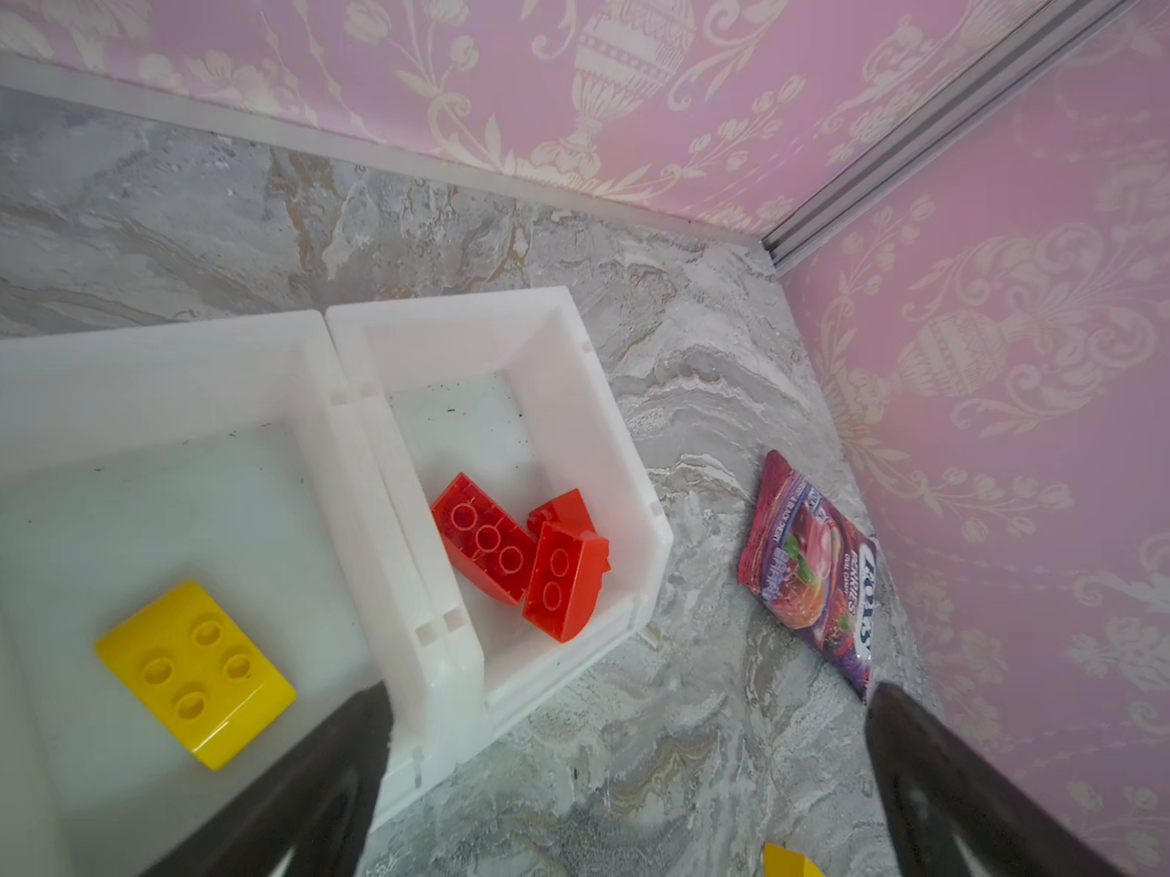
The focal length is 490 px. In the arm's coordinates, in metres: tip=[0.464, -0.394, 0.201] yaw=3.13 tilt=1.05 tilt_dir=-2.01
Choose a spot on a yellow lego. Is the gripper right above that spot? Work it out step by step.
Yellow lego: at (178, 652)
Going straight down, the gripper lands at: (439, 701)
Offset right in the image ≈ -0.081 m
Offset up in the image ≈ 0.016 m
Image right, in the arm's axes = (cos(yaw), sin(yaw)) = (cos(3.13), sin(3.13)) = (-1.000, 0.012)
Image up, in the arm's axes = (-sin(yaw), cos(yaw)) = (-0.012, -1.000)
Move = offset right × image right + offset up × image up = -0.081 × (-1.000, 0.012) + 0.016 × (-0.012, -1.000) = (0.081, -0.017) m
Target = tip + move = (0.464, -0.394) + (0.081, -0.017) = (0.545, -0.411) m
Distance to move = √(0.081² + (-0.017)²) = 0.083 m
Lined up (within 0.02 m)? 0.083 ≥ 0.02, so no
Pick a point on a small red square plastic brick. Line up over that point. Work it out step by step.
Small red square plastic brick: at (490, 546)
Going straight down, the gripper lands at: (439, 701)
Offset right in the image ≈ 0.031 m
Offset up in the image ≈ 0.066 m
Image right, in the arm's axes = (cos(yaw), sin(yaw)) = (cos(3.13), sin(3.13)) = (-1.000, 0.012)
Image up, in the arm's axes = (-sin(yaw), cos(yaw)) = (-0.012, -1.000)
Move = offset right × image right + offset up × image up = 0.031 × (-1.000, 0.012) + 0.066 × (-0.012, -1.000) = (-0.032, -0.066) m
Target = tip + move = (0.464, -0.394) + (-0.032, -0.066) = (0.432, -0.460) m
Distance to move = √((-0.032)² + (-0.066)²) = 0.073 m
Lined up before the move (within 0.02 m)? 0.073 ≥ 0.02, so no
